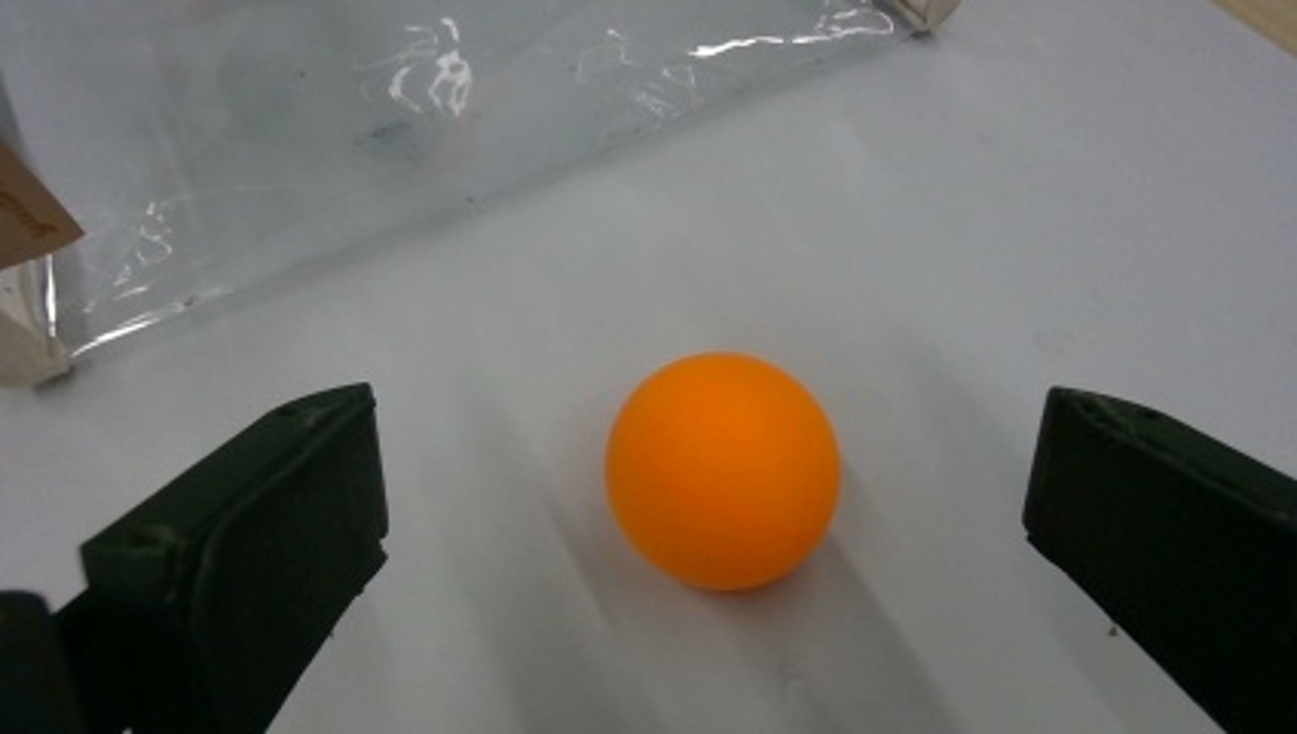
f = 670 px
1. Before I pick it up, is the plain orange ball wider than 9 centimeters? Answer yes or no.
No.
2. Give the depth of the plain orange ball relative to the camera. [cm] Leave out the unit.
9.7
